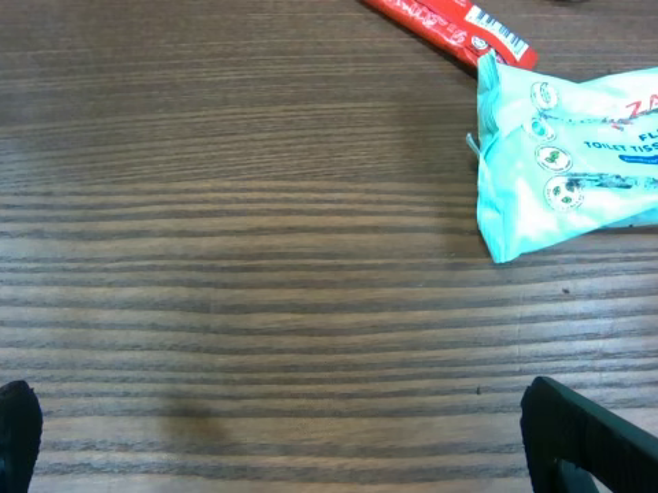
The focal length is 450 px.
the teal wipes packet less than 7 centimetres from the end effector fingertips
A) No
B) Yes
A

